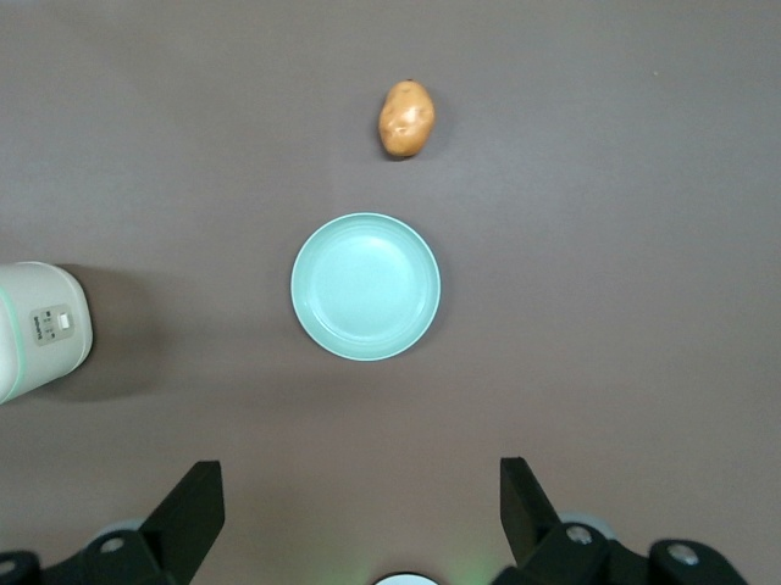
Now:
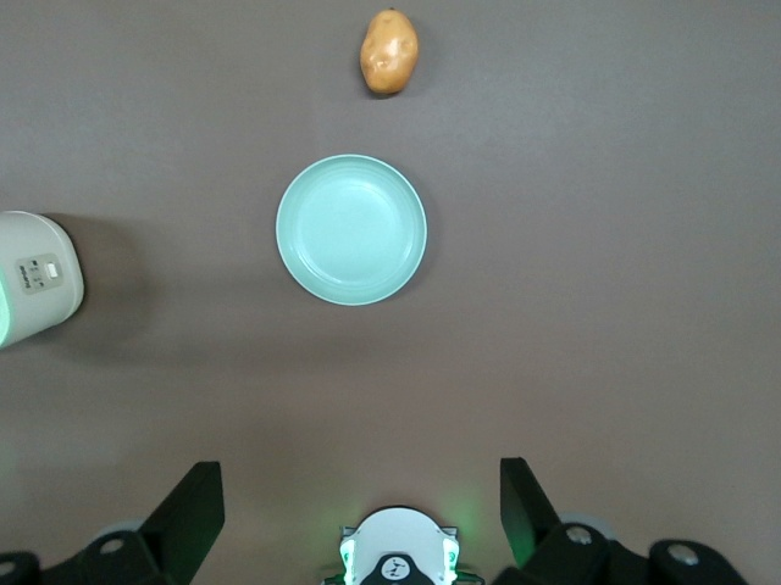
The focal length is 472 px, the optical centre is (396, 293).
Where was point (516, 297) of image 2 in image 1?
[527, 354]
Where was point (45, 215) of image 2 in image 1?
[60, 266]
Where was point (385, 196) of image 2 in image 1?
[399, 253]
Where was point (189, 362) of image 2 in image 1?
[195, 416]
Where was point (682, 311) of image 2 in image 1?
[691, 369]
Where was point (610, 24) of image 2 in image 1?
[613, 98]
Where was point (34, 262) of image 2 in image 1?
[48, 313]
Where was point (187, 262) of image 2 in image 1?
[199, 315]
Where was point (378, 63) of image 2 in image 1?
[397, 129]
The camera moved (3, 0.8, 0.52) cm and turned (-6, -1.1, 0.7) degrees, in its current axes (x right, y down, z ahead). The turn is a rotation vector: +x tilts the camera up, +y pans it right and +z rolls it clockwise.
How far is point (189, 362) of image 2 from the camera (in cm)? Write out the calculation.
Same point in image 1: (195, 416)
Lens distortion: small
Corrected for the turn = (195, 416) rotated by (6, 1.1, -0.7) degrees = (211, 366)
Disparity in x = 211 - 189 = 22 px
Pixels from centre = 211 - 396 = -185 px
Depth = (focal length * move right - pixels from centre * move ahead) / disparity = (472 * 3 - (-185) * 0.52) / 22 = (1416 - (-96.2)) / 22 = 1512.2 / 22 = 68.7 cm
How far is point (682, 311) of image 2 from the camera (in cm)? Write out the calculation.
Same point in image 1: (691, 369)
Lens distortion: small
Corrected for the turn = (691, 369) rotated by (6, 1.1, -0.7) degrees = (701, 316)
Disparity in x = 701 - 682 = 19 px
Pixels from centre = 701 - 396 = 305 px
Depth = (focal length * move right - pixels from centre * move ahead) / disparity = (472 * 3 - 305 * 0.52) / 19 = (1416 - 158.6) / 19 = 1257.4 / 19 = 66.2 cm
